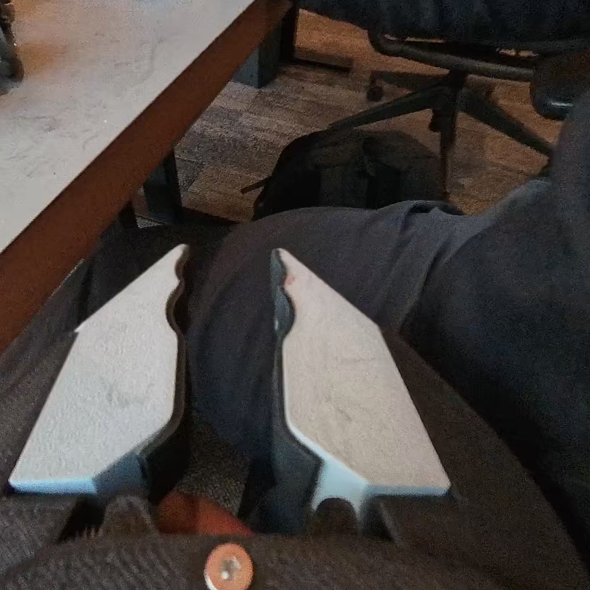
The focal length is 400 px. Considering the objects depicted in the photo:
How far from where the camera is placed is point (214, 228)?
285 mm

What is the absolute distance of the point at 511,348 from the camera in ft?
0.511

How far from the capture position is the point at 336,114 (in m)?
1.440

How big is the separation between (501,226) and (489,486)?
6.11 inches

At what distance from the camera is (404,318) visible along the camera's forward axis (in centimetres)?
21.3

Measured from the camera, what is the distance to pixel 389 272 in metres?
0.235

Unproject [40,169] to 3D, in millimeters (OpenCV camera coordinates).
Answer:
(-97, -48, 139)

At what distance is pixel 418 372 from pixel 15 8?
307 millimetres

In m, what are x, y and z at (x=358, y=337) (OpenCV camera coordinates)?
(0.013, 0.010, 0.096)

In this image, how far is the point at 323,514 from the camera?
0.198 ft

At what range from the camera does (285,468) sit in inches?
2.94

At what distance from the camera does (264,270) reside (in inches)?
9.59

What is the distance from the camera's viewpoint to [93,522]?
0.060 meters

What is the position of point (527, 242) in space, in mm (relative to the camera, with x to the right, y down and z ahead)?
(88, -21, 173)
